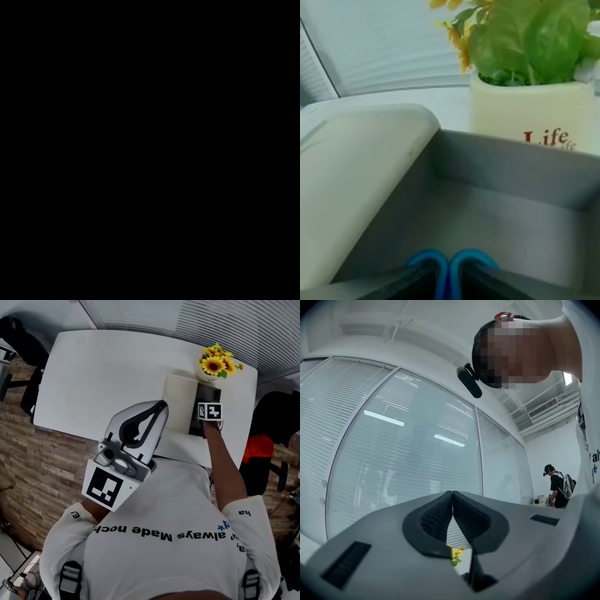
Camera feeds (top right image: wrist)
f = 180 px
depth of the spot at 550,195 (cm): 11.9
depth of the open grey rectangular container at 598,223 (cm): 9.0
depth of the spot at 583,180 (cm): 9.9
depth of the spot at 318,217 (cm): 7.9
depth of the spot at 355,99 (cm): 47.9
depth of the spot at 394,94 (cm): 41.4
